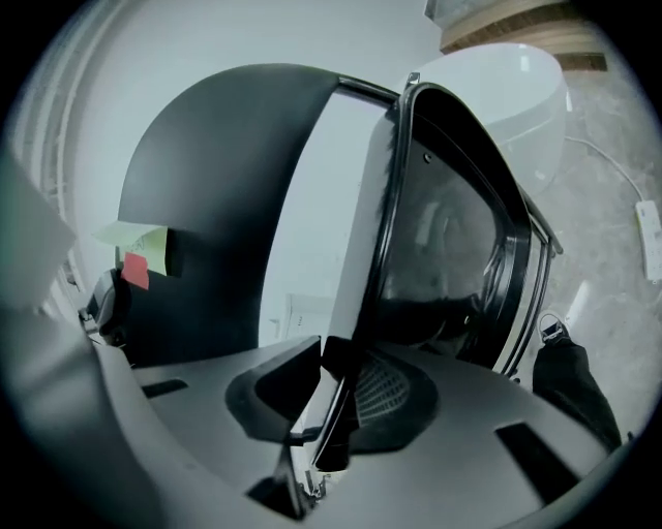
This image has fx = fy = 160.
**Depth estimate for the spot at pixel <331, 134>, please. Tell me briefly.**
It's roughly 25.0 inches from the lens.

